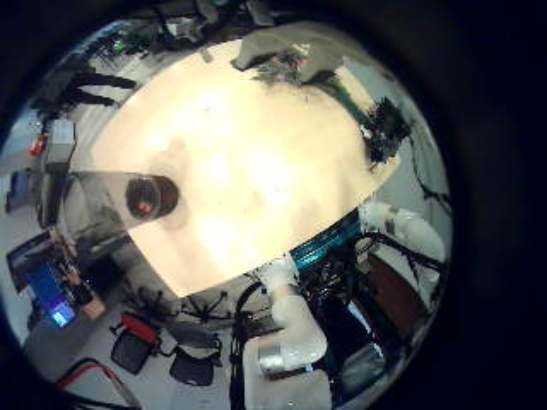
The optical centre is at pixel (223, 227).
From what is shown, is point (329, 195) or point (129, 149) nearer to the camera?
point (329, 195)

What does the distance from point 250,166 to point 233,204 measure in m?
0.109

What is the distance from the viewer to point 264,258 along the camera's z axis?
1.232 ft

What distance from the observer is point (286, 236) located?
34.7 centimetres

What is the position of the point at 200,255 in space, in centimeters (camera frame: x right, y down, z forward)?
(-7.0, 8.9, 39.7)

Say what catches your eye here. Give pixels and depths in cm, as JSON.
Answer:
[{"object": "vase", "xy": [151, 197], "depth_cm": 23.3}, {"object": "table", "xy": [257, 154], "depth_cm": 29.5}]

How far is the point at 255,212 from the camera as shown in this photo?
1.112ft

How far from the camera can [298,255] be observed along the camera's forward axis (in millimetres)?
421

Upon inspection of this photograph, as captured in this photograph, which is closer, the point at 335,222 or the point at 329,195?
the point at 329,195

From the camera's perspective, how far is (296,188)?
1.005ft

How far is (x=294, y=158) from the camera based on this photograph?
0.930 ft

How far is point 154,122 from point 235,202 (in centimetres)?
35.5

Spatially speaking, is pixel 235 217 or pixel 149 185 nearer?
pixel 149 185

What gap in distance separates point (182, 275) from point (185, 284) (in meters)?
0.041

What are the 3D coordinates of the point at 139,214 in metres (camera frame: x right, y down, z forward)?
(-0.157, -0.024, 0.213)

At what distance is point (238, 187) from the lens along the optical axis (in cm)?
32.5

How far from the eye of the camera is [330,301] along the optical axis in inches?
19.86

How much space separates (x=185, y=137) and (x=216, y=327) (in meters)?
2.123
